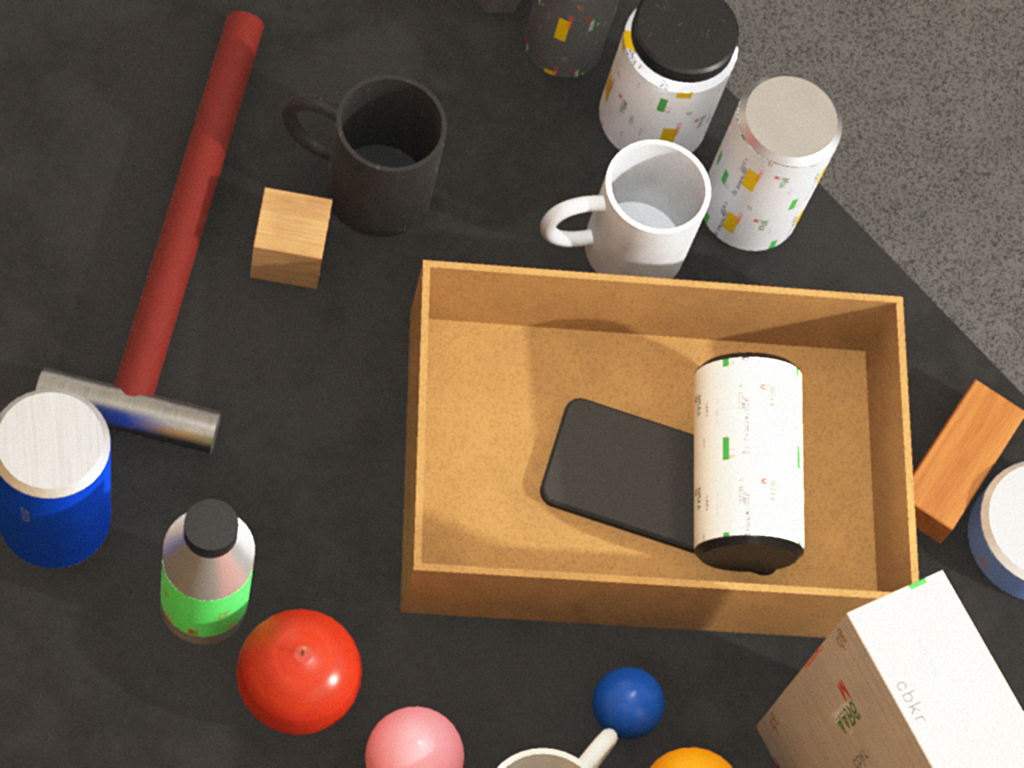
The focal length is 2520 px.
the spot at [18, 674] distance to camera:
1.47 meters
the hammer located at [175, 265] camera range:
1.56 meters
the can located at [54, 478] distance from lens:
1.39 meters
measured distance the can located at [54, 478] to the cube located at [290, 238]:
0.25 meters
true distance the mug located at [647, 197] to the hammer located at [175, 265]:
0.31 meters
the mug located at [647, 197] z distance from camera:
1.65 meters
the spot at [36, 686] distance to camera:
1.47 meters
